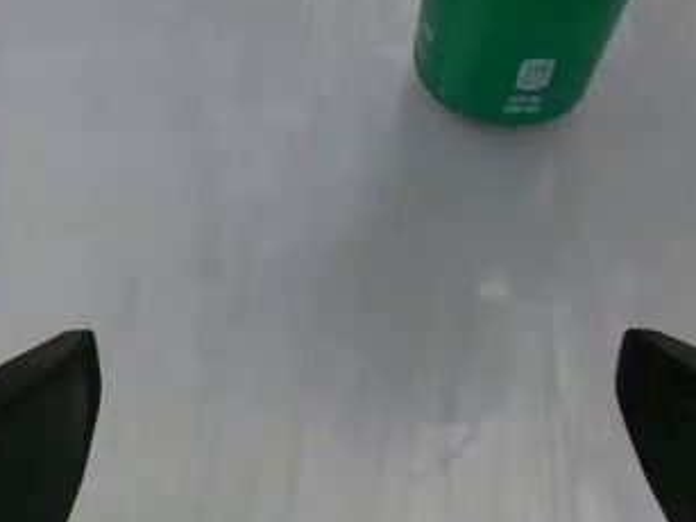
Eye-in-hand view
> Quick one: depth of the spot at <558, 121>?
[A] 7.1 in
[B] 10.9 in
[B] 10.9 in
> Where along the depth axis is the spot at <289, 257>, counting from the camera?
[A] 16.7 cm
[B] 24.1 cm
[B] 24.1 cm
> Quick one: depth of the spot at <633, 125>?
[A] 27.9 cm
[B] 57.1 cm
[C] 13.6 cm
[A] 27.9 cm
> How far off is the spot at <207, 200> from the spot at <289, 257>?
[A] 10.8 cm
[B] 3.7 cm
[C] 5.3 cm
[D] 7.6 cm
[B] 3.7 cm
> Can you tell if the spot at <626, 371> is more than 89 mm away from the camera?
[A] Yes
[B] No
[A] Yes
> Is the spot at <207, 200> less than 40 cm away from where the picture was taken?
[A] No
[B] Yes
[B] Yes
